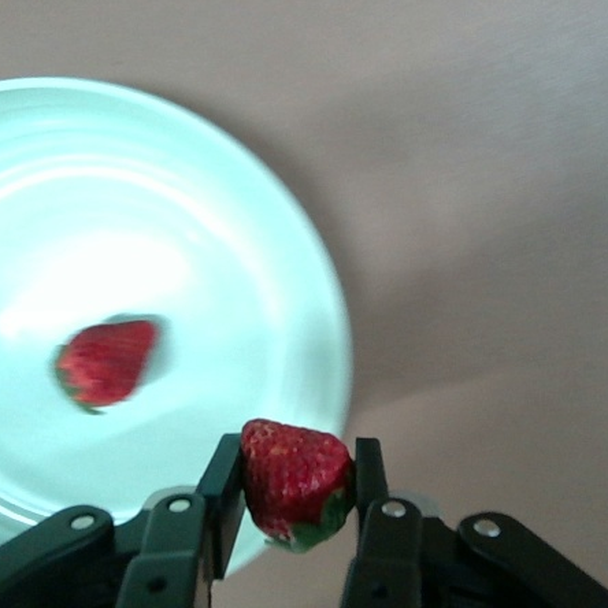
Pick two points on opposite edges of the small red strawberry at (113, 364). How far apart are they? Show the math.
Physical size ~ 2.8 cm
Edges: (94, 327), (129, 395)
Size in pixels = sqrt((129 - 94)**2 + (395 - 327)**2) = 76 px
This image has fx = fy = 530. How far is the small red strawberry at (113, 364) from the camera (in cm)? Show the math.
Distance from the camera = focal length * physical size / size in pixels = 530 * 2.8 / 76 = 19.5 cm
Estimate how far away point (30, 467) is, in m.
0.217
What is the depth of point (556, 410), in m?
0.229
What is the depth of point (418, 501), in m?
0.128
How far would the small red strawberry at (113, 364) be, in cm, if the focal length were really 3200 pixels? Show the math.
Distance from the camera = focal length * physical size / size in pixels = 3200 * 2.8 / 76 = 117.9 cm
